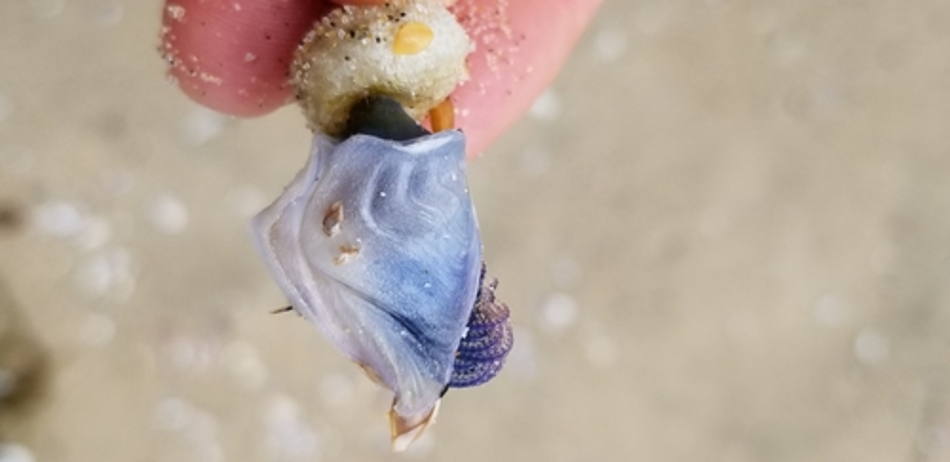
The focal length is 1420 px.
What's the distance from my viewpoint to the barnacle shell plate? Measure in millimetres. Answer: 122 mm.
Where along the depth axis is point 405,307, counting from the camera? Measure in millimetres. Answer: 122 mm.
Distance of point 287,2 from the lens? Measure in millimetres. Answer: 170 mm.
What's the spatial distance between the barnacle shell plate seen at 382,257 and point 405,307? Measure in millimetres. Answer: 5 mm.
